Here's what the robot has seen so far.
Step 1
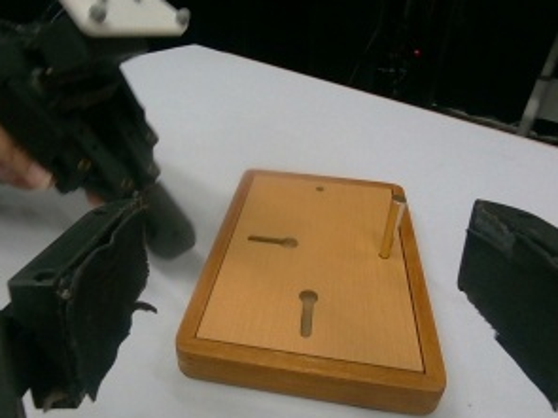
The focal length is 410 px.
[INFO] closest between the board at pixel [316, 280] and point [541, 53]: board at pixel [316, 280]
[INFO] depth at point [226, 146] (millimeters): 401
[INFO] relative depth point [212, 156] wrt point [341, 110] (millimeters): -112
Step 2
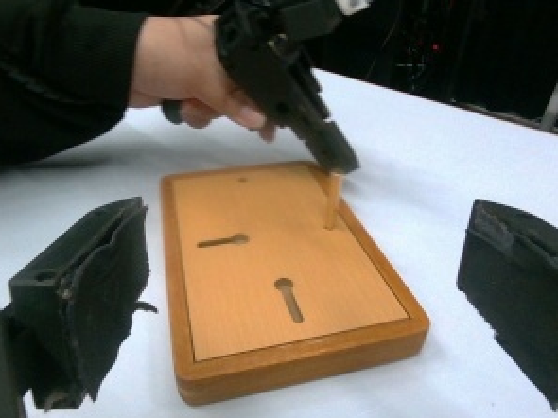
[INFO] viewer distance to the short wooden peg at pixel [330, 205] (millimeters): 259
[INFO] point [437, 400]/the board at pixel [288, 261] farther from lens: board at pixel [288, 261]
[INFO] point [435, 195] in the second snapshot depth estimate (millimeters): 333
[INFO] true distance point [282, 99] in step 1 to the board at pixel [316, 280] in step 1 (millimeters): 347
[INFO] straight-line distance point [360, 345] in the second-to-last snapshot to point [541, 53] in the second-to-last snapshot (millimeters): 1840
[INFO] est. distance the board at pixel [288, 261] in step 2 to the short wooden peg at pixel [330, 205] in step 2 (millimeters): 49
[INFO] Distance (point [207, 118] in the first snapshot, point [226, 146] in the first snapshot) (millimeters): 77
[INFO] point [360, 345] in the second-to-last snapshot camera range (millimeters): 192
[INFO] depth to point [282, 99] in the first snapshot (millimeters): 521
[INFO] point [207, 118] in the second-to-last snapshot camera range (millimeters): 460
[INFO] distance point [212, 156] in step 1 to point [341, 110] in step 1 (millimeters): 190
